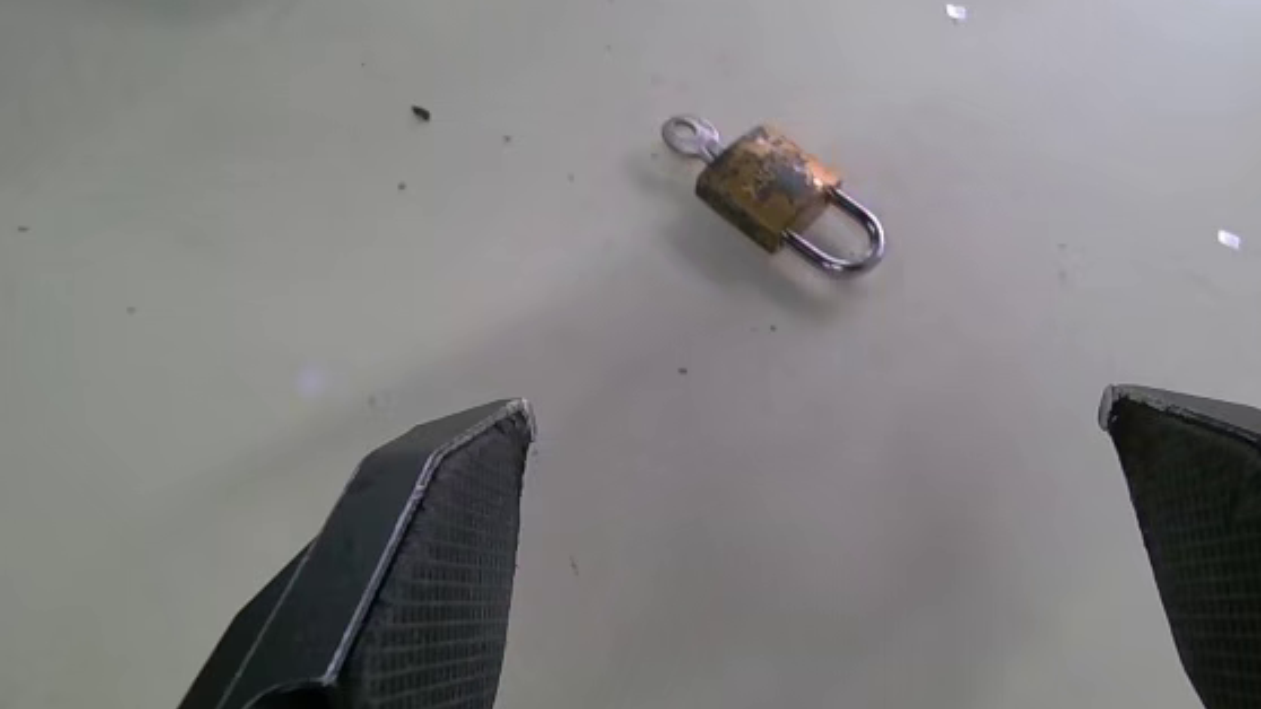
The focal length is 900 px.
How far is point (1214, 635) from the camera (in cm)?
8.1
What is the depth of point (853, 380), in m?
0.181
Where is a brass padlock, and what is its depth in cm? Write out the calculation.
Pixel: (760, 184)
Opposite edges: (742, 232), (801, 152)
Span in pixels = sqrt((801 - 742)**2 + (232 - 152)**2) = 99 px
Physical span ~ 2.3 cm
Depth = focal length * physical span / span in pixels = 900 * 2.3 / 99 = 20.9 cm
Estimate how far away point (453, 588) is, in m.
0.076
